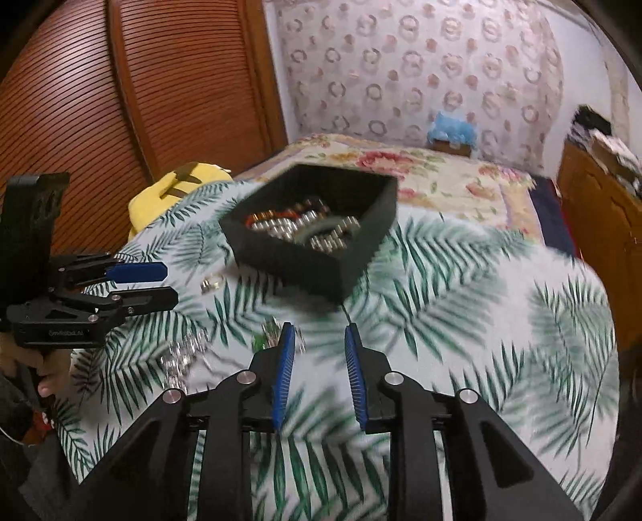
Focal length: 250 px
The nearer to the camera, of pixel (155, 341) and pixel (238, 188), is pixel (155, 341).
Pixel (489, 196) appears at a camera distance of thirty-one inches.
The depth at pixel (270, 224) is ten inches.
For pixel (335, 396) versus pixel (352, 306), the deeper object is pixel (352, 306).
As far as I can tell, pixel (422, 261) is nine inches from the camera.
